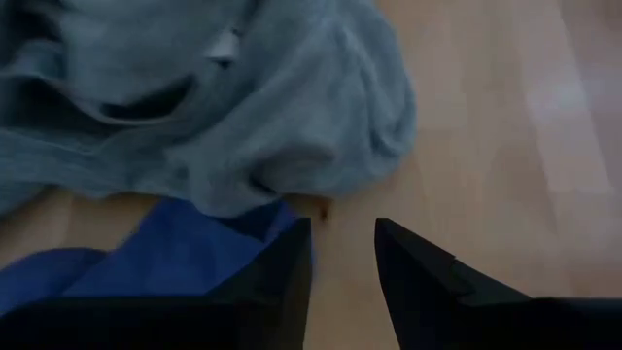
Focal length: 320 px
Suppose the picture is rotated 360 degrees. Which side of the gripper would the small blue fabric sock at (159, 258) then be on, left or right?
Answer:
left
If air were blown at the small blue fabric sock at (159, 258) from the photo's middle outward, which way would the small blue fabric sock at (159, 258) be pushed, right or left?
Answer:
left
